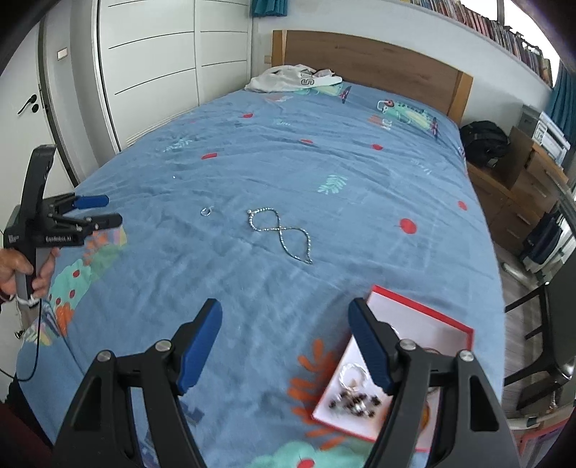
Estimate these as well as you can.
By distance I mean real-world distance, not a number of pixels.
The straight-line distance between the spot at (295, 63) and the spot at (241, 82) is 52.8 cm.
Between the spot at (295, 63) and the spot at (415, 92), the one more in the foreground is the spot at (415, 92).
Given the spot at (241, 82) and the spot at (349, 423), the farther one from the lens is the spot at (241, 82).
The camera is separated from the spot at (341, 291) by 32.8 cm.
From the spot at (322, 269) to the spot at (341, 291) it is 4.8 cm.
The real-world distance between the spot at (415, 92) and the spot at (95, 264) is approximately 185.6 cm.
Along the camera's viewing axis, the spot at (322, 269) is 35.3 cm out.
